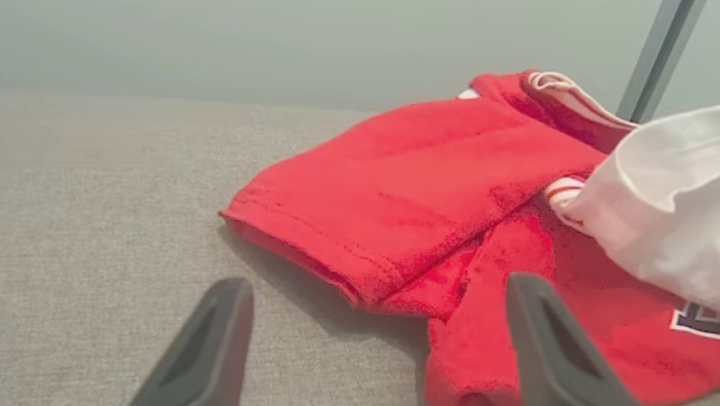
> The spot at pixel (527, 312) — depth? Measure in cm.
9.2 cm
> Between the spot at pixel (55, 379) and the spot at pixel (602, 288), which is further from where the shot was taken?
the spot at pixel (602, 288)
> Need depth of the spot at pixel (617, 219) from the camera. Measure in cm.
24.0 cm
